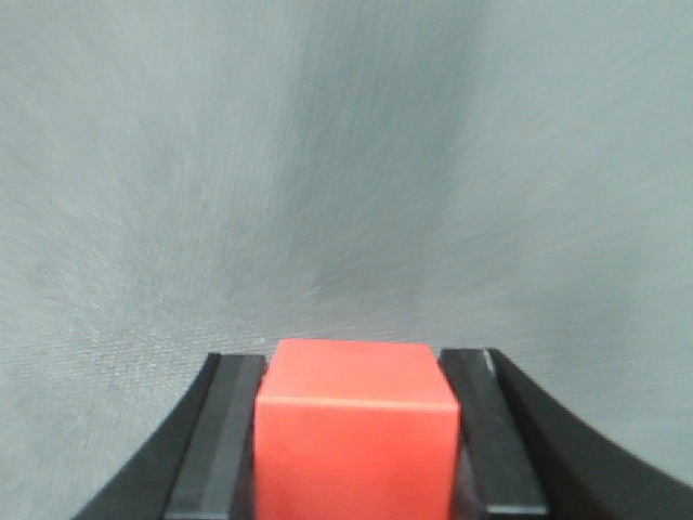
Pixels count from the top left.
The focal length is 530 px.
Which is the closer of the two, the point at (441, 458) or the point at (355, 204)?
Looking at the point at (441, 458) and the point at (355, 204), the camera sits closer to the point at (441, 458).
Give me the range from the camera to the point at (134, 313). Use cm.
The camera sees the point at (134, 313) at a depth of 18.6cm.
Taking 40cm as the threshold, is the point at (117, 361) beyond it from the camera? (yes/no)
No.
depth of the point at (89, 36)
Use cm.
From the viewpoint of this photo, the point at (89, 36) is 18.5cm away.
How far off is the point at (470, 47) from whoever took this picture? Use cm.
The point at (470, 47) sits 18.3cm from the camera.
Work out how far the point at (423, 194) is from the camera's viewpoint. Use cm.
In camera coordinates, the point at (423, 194) has a depth of 18.4cm.
